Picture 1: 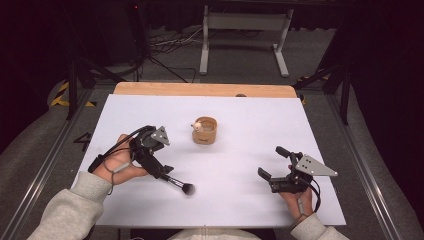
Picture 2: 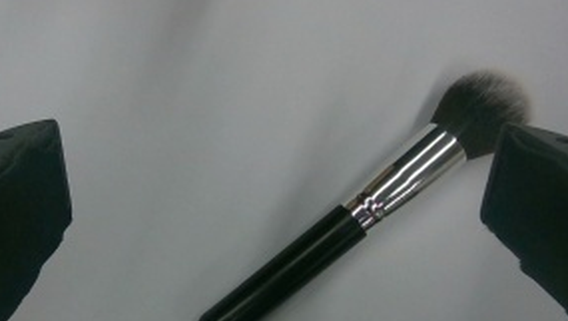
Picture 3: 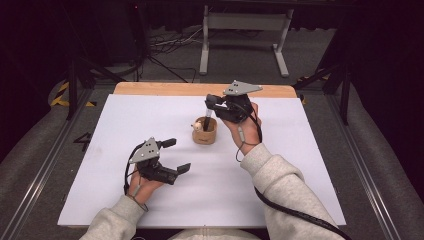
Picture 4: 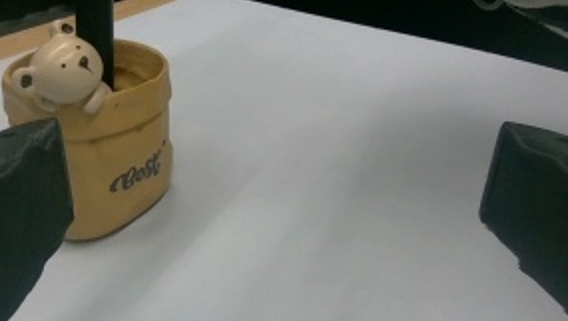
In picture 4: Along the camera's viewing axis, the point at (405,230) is 251 mm out.
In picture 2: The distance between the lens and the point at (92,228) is 191 mm.
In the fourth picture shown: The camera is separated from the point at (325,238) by 238 mm.
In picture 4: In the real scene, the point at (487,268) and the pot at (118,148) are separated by 196 mm, point to point.
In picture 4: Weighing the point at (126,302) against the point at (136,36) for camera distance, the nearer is the point at (126,302).
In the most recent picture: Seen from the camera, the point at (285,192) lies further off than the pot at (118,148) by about 73 mm.
